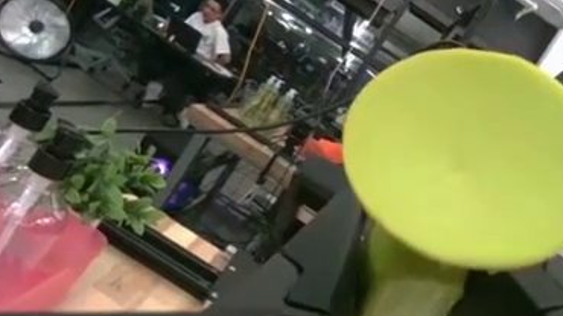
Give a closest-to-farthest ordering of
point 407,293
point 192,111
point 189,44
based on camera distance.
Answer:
1. point 407,293
2. point 192,111
3. point 189,44

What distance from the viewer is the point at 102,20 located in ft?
13.750

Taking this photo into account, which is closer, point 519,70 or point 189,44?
point 519,70

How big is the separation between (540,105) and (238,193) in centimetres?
336.6

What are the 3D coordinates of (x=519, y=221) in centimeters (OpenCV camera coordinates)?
(2.9, 0.8, 5.8)

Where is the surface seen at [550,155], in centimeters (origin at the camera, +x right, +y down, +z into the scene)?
(3.4, 0.0, 5.9)

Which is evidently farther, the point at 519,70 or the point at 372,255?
the point at 372,255

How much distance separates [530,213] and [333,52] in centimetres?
411.5

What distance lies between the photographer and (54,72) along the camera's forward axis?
4064 mm

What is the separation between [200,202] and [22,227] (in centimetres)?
255.2

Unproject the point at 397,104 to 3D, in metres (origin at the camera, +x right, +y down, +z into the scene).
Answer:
(0.015, -0.007, 0.063)

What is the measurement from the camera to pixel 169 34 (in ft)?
13.307

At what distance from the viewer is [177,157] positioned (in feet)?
8.695

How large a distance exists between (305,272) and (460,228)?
0.89 inches

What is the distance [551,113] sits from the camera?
59mm

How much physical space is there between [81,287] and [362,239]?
58.1 cm

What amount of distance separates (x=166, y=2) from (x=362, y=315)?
435.6 centimetres

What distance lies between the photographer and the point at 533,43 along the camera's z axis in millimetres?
3959

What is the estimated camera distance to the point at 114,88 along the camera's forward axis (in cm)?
424.6

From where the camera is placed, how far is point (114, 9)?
162.02 inches

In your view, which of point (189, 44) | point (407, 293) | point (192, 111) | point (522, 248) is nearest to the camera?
point (522, 248)

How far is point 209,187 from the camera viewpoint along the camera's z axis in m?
3.149

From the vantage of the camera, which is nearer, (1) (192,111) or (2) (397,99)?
(2) (397,99)
